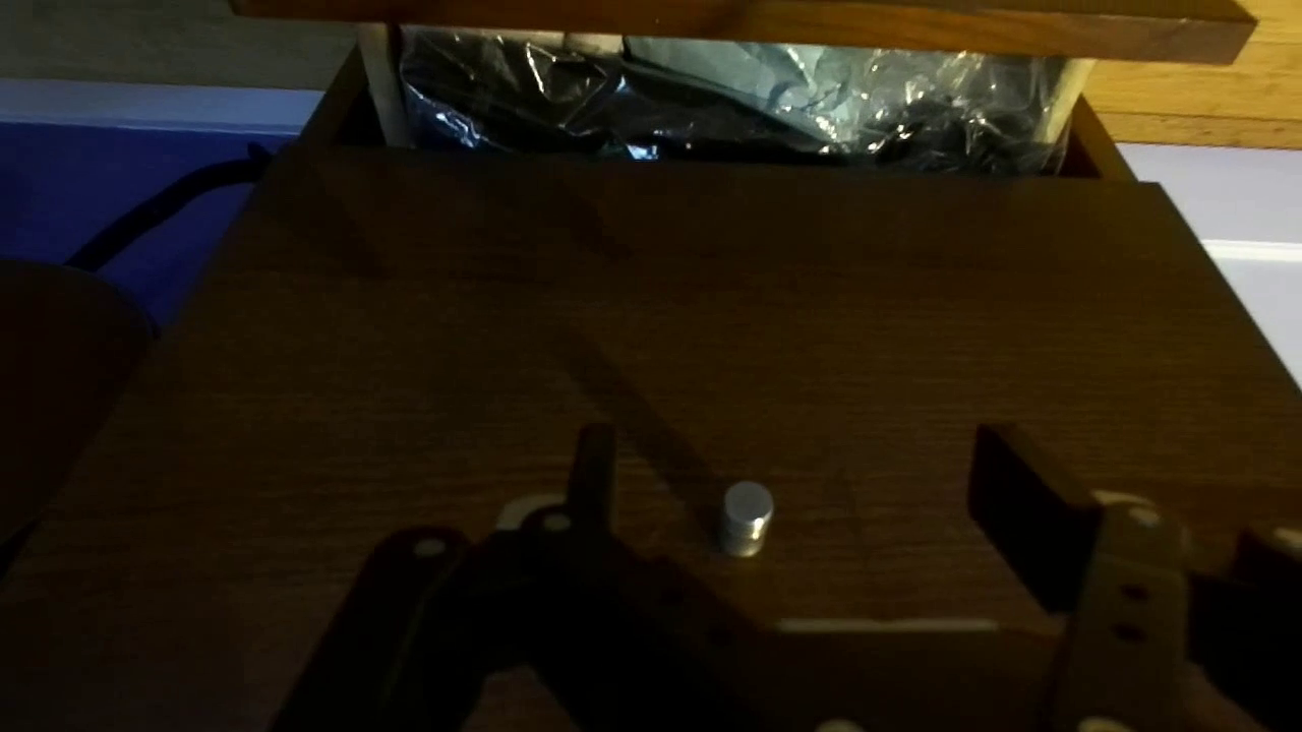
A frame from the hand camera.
1. The small silver knob — how wide is it in reality?
1.2cm.
2. Looking at this photo, what's the depth of the small silver knob?
17.4cm.
